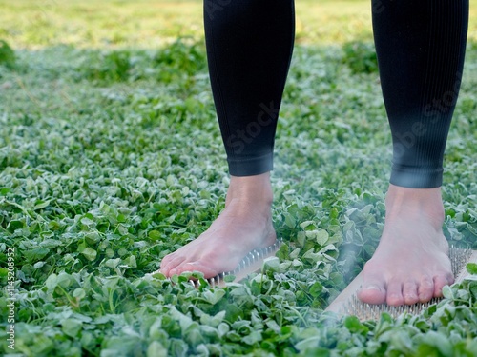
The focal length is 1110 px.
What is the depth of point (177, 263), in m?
1.73
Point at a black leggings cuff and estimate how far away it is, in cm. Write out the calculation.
Pixel: (417, 177)
Edges: (391, 176), (442, 178)
Apparent span = √((442 − 391)² + (178 − 176)²) = 51 px
True span ≈ 7.8 cm
Depth = focal length × true span / apparent span = 1110 × 7.8 / 51 = 169.8 cm
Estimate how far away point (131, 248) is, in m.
1.85
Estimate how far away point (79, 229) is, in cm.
189.9
